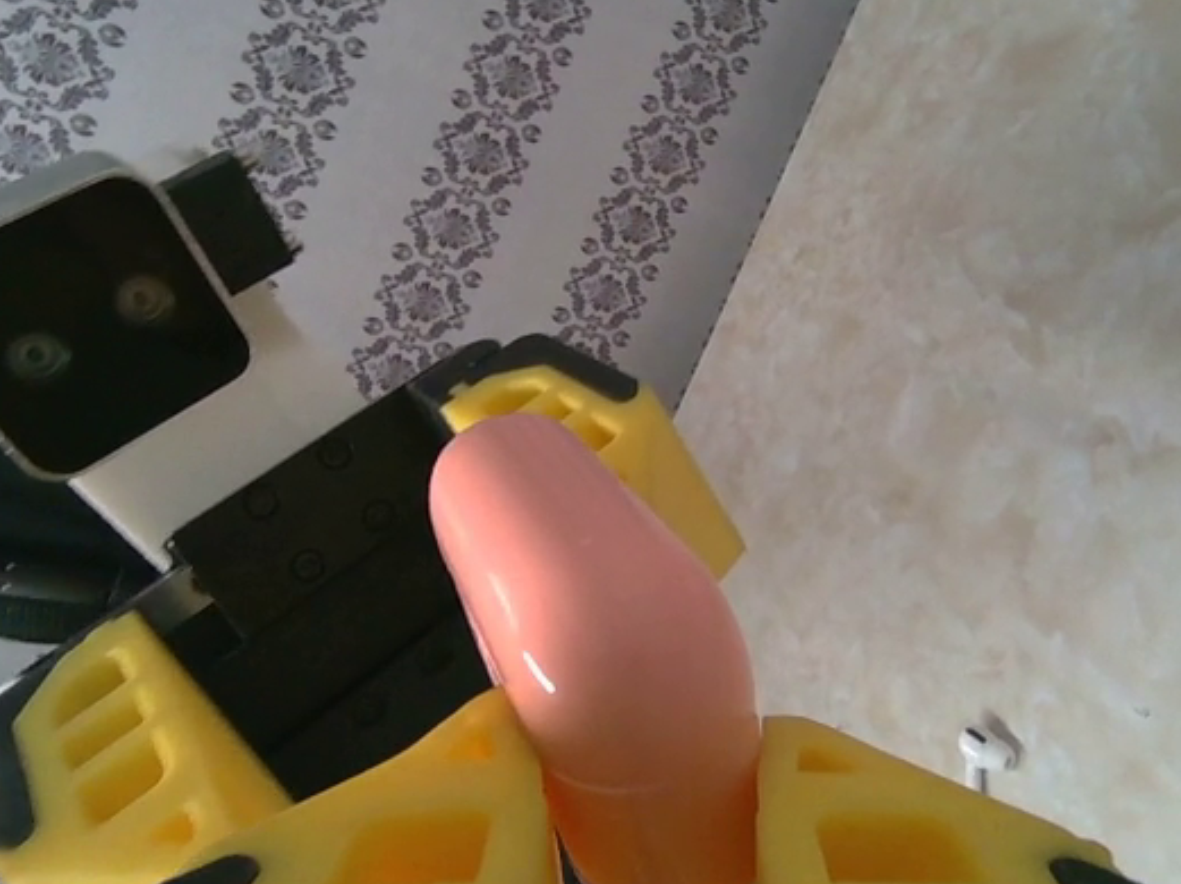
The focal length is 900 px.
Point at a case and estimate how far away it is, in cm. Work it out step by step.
Pixel: (588, 619)
Edge pixels: (515, 708), (731, 614)
Size in pixels = sqrt((731 - 515)^2 + (708 - 614)^2) = 236 px
Actual size: about 2.1 cm
Depth = focal length * actual size / size in pixels = 900 * 2.1 / 236 = 8.0 cm
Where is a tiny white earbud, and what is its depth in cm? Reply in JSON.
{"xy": [978, 744], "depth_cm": 36.0}
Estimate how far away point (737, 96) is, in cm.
71.8
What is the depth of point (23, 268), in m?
0.136
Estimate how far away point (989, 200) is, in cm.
47.0
